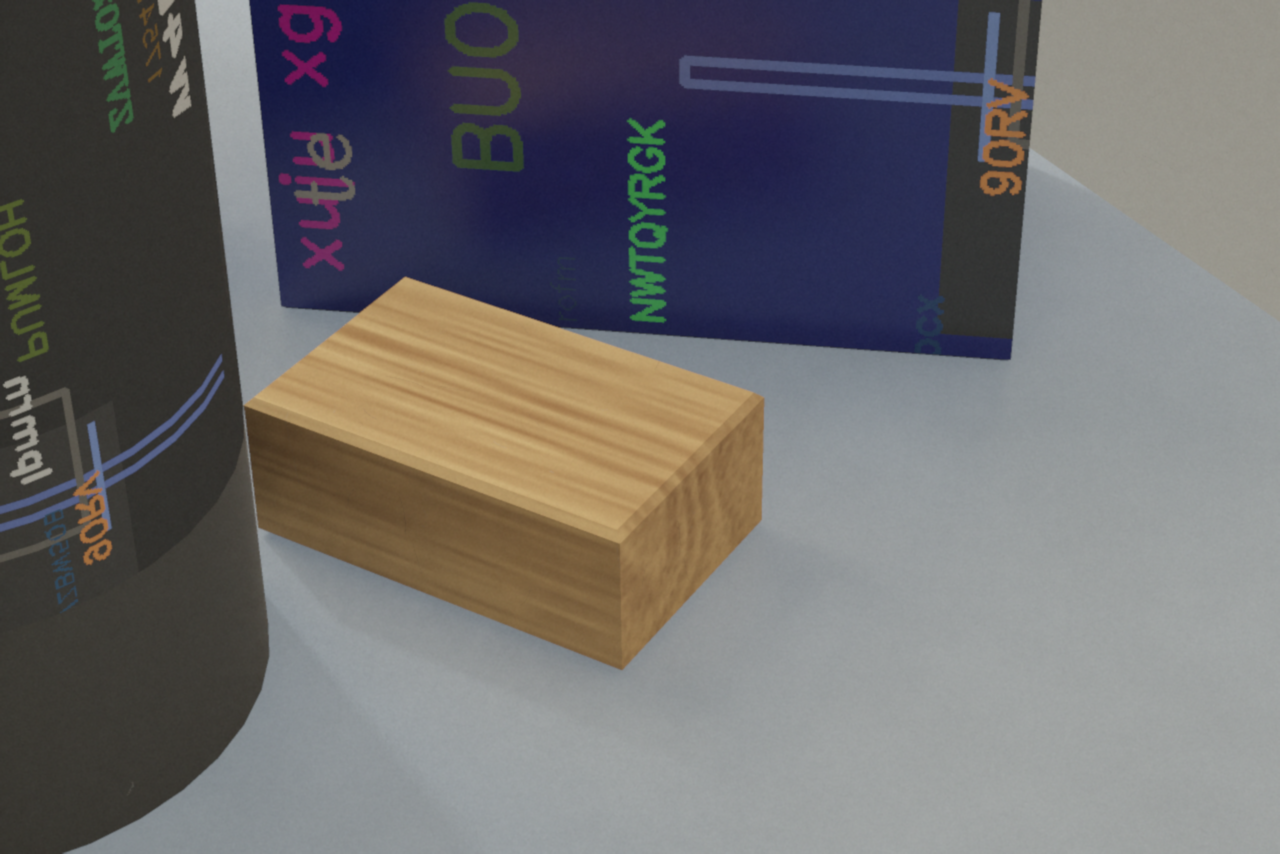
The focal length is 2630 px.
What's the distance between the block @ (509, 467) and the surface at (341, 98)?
about 0.088 meters
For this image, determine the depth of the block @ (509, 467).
about 0.385 meters
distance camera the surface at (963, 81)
about 0.422 meters
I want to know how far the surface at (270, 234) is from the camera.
about 0.489 meters
